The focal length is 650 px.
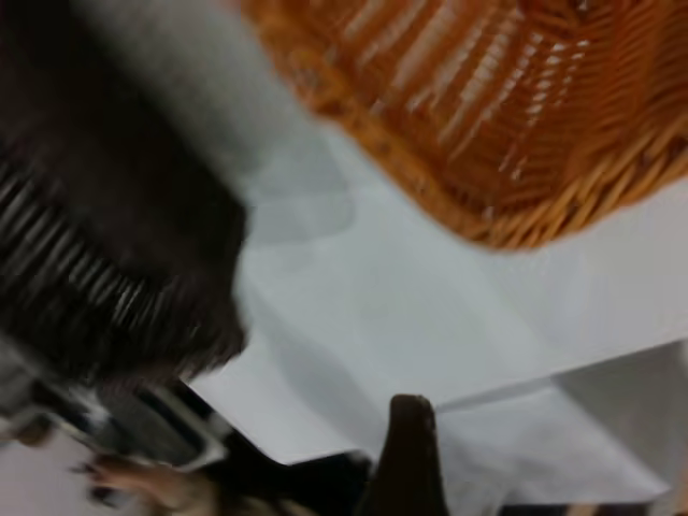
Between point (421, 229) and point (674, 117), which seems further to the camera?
point (421, 229)

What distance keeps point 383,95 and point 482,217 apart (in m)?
0.057

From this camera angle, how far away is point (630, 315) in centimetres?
33.9

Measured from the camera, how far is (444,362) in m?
0.474

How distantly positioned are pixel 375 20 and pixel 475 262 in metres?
0.182

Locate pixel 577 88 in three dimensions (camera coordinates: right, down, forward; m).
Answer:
(0.086, -0.063, 0.238)

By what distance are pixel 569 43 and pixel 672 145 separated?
0.075 meters

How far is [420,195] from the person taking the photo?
0.241 meters

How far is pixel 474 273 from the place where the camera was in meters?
0.392

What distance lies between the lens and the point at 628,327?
1.132 ft

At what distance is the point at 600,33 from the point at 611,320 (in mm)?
167

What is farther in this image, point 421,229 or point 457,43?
point 421,229

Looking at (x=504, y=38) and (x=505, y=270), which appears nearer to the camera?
(x=504, y=38)

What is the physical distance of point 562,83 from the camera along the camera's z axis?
0.245m

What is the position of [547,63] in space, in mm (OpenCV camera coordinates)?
(79, -76, 249)

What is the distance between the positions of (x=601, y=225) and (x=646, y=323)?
6.2cm

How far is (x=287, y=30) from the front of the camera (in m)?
0.228

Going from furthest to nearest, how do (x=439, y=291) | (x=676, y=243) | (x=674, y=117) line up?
(x=439, y=291)
(x=676, y=243)
(x=674, y=117)

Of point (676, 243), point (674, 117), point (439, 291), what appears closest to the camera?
point (674, 117)

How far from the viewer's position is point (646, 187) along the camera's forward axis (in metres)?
0.199

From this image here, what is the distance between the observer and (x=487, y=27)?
253 mm

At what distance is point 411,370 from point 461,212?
29.1 centimetres

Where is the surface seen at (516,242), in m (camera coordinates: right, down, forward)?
(0.063, -0.008, 0.233)
